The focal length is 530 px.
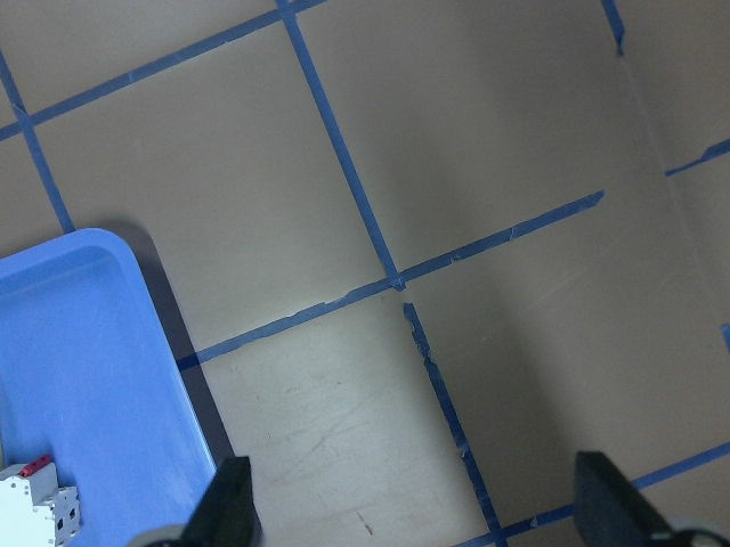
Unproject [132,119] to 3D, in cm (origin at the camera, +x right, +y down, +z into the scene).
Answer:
(-19.8, -12.8, 44.0)

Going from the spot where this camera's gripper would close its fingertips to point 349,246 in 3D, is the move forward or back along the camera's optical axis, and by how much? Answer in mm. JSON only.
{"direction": "forward", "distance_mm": 282}

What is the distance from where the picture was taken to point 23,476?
428mm

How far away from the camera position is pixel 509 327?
0.44 m

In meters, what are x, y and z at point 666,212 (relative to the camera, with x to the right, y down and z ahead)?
(0.245, -0.050, 0.435)

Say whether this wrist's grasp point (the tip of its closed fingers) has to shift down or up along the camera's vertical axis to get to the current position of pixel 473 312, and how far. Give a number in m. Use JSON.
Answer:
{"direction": "up", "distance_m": 0.025}

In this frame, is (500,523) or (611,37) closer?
(611,37)

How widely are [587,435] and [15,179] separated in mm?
533

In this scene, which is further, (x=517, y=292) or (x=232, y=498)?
(x=517, y=292)

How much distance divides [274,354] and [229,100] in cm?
21.6

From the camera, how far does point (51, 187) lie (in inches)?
17.53

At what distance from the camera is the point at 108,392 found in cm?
45.3

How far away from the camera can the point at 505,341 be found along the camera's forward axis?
445 millimetres

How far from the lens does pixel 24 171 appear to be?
1.460 feet

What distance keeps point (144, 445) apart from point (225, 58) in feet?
1.10

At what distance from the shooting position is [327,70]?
434mm

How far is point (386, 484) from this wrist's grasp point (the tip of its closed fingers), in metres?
0.32

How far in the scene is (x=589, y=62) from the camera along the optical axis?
428mm

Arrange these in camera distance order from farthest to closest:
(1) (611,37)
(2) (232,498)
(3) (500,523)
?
(3) (500,523)
(1) (611,37)
(2) (232,498)

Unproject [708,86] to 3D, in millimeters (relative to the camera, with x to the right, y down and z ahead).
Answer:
(276, -152, 427)

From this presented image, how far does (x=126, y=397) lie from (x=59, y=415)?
6.2cm

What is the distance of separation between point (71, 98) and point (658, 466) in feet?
1.92

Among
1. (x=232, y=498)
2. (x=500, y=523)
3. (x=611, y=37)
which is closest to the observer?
(x=232, y=498)

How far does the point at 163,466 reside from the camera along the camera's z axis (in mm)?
456

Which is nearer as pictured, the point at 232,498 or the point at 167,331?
the point at 232,498

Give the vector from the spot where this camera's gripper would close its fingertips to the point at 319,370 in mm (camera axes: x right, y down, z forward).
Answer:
(-55, 26, 290)

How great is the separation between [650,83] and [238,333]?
0.40m
